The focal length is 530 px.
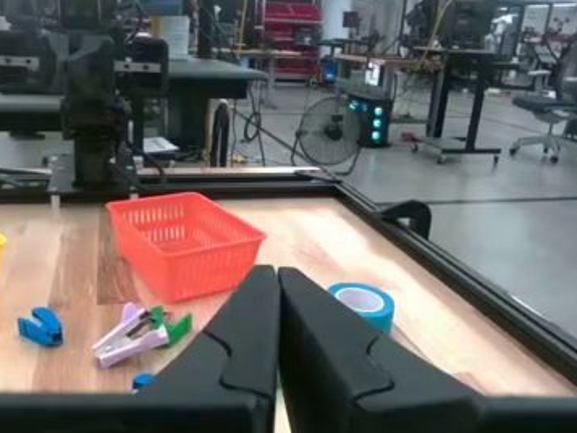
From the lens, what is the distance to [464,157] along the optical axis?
5238 mm

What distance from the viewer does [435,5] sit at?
4.710 m

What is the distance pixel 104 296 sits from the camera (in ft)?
1.566

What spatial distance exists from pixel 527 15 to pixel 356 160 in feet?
7.704

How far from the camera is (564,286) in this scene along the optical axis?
8.953 ft

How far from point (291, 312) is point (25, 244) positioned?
563mm

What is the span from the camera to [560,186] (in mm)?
4483

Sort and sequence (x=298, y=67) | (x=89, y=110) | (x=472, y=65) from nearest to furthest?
(x=89, y=110)
(x=472, y=65)
(x=298, y=67)

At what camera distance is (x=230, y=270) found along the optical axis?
502 millimetres

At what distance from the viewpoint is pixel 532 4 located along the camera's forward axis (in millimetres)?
5199

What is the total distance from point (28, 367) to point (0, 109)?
85.2cm

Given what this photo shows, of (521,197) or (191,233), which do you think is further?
(521,197)

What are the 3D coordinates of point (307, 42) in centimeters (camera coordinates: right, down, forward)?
(17.7, -170.9, 515.6)

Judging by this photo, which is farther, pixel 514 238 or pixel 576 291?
pixel 514 238

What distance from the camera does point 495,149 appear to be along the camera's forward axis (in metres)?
5.133

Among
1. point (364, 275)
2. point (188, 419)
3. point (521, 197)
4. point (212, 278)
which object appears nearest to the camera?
point (188, 419)

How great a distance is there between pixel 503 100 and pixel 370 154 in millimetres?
2578

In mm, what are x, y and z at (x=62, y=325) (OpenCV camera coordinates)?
(-192, 93, 427)

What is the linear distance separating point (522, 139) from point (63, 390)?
231.74 inches

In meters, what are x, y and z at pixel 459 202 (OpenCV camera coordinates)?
(1.202, -0.101, 3.900)

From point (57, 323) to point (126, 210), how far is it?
0.183 m

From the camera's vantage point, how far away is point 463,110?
19.117 feet

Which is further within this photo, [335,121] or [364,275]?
[335,121]
